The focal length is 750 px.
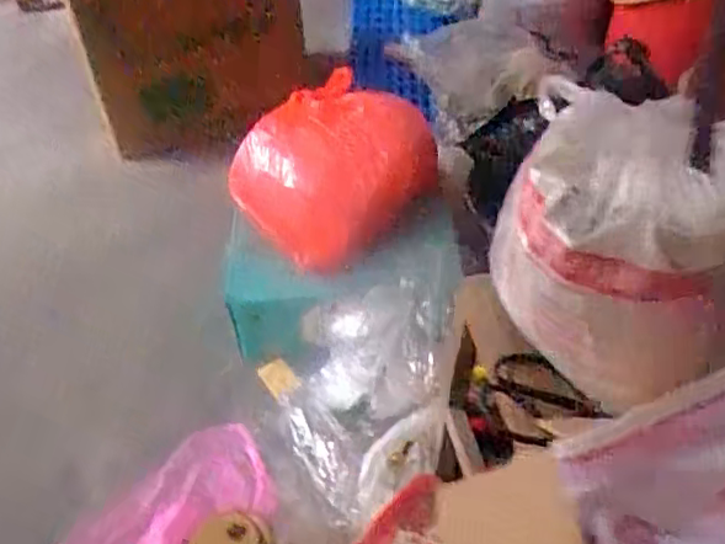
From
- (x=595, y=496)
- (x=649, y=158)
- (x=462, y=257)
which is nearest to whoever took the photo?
(x=595, y=496)

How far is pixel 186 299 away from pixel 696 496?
97.1 centimetres

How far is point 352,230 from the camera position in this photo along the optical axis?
1.163 meters

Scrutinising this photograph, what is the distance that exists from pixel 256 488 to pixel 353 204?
1.474 feet

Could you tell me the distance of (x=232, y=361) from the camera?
129.9 centimetres

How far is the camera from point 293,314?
48.79 inches

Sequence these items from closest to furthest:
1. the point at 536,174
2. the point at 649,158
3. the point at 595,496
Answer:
the point at 595,496
the point at 649,158
the point at 536,174

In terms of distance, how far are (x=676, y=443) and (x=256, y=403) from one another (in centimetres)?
89.5

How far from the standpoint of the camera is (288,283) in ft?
4.041

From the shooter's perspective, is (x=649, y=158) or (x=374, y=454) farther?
(x=374, y=454)

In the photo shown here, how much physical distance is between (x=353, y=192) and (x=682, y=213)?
2.051 ft

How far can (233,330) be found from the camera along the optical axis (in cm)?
128.8

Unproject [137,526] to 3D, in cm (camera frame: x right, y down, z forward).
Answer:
(-32.6, 36.8, 108.0)

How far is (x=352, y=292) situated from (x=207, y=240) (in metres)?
0.285

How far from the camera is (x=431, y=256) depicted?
1.122 meters

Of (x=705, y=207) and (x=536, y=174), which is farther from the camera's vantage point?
(x=536, y=174)

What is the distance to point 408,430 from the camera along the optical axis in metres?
1.133

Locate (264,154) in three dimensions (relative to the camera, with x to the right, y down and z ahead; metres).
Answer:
(-0.161, -0.192, 1.221)

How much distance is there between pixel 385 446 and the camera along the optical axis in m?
1.156

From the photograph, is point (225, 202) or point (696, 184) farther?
point (225, 202)

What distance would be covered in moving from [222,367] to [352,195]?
15.62 inches

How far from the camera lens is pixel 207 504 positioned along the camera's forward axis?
42.71 inches

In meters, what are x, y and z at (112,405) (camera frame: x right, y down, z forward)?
(-0.428, 0.229, 1.280)
